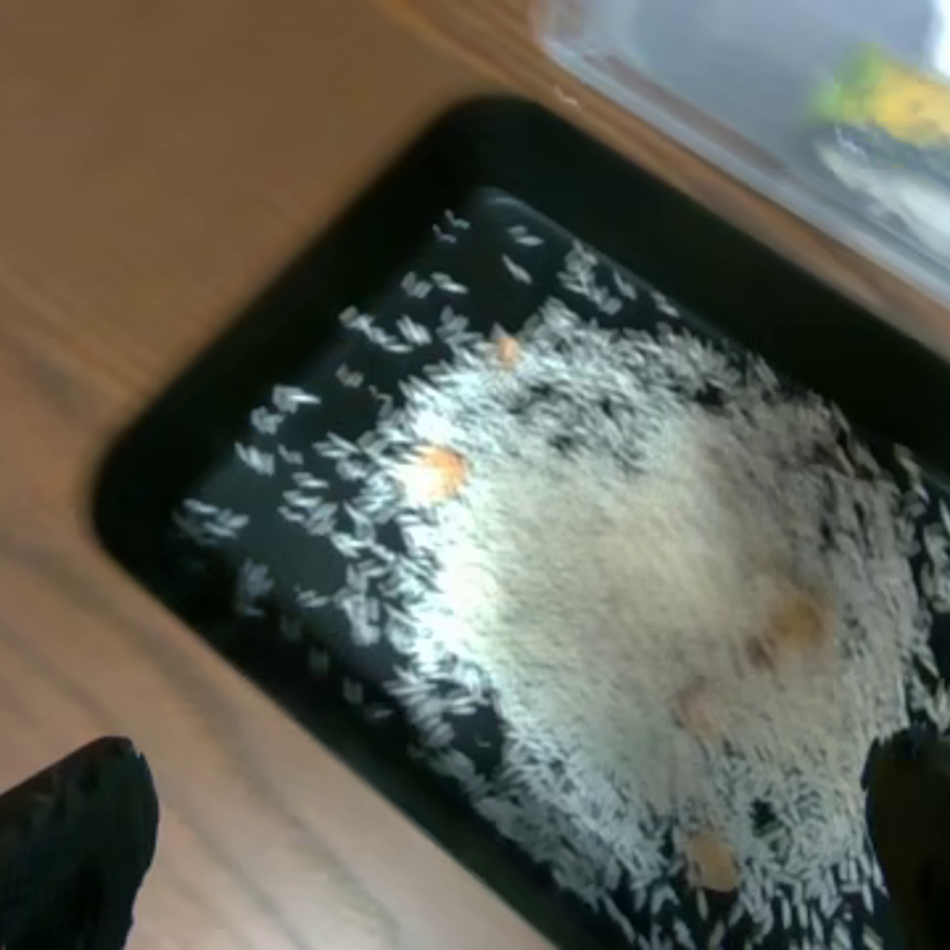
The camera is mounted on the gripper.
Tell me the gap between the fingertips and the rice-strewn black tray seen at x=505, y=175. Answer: Measured at the fingertips, my distance to the rice-strewn black tray is 0.248 meters.
